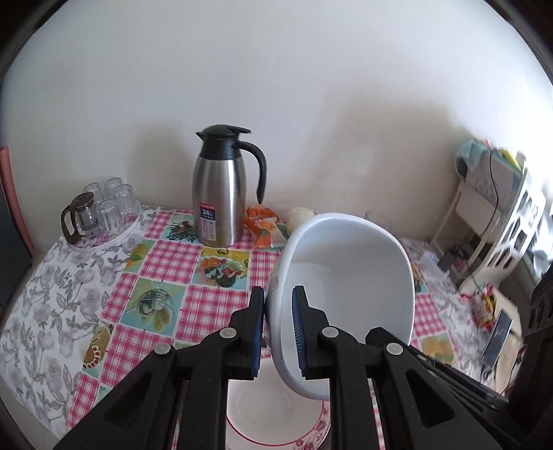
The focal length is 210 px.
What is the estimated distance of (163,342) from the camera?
0.296 metres

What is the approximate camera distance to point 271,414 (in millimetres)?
227

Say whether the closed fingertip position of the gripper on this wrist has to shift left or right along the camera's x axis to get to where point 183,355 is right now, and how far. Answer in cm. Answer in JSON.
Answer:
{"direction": "left", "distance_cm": 3.6}

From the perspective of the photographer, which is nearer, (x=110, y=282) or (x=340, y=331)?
(x=340, y=331)

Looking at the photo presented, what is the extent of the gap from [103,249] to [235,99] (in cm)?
51.6

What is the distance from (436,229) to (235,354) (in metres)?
0.923

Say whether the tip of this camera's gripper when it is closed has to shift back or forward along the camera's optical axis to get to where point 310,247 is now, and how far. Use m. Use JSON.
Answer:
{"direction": "forward", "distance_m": 0.022}

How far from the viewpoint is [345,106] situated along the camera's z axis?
0.456m

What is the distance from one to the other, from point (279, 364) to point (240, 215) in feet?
1.413

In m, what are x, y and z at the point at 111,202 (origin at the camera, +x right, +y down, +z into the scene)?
(-0.429, -0.092, 0.425)

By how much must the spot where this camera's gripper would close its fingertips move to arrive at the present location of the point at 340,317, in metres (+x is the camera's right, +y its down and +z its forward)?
(0.052, 0.029, 0.026)

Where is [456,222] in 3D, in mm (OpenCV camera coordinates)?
(758, -67, 646)

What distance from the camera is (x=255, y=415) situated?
0.730 feet

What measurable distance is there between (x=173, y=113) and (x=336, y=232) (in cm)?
55.3

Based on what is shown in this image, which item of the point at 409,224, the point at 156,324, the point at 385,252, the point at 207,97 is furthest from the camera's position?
the point at 409,224

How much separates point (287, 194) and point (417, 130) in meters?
0.464

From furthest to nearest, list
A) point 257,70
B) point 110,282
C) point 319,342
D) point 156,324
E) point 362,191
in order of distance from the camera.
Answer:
point 362,191, point 257,70, point 110,282, point 156,324, point 319,342

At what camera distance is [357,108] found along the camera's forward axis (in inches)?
17.98

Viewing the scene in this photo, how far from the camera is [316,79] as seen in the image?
1.360ft

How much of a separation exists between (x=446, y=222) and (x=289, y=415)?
2.723 ft

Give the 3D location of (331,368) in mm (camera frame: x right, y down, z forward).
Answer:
(20, 47, 65)

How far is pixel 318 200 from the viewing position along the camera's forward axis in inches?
24.79

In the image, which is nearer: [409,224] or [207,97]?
[207,97]

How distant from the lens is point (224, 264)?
0.464 metres

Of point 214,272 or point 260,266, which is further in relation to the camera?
point 260,266

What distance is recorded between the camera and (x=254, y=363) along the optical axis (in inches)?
2.70

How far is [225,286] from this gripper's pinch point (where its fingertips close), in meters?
0.311
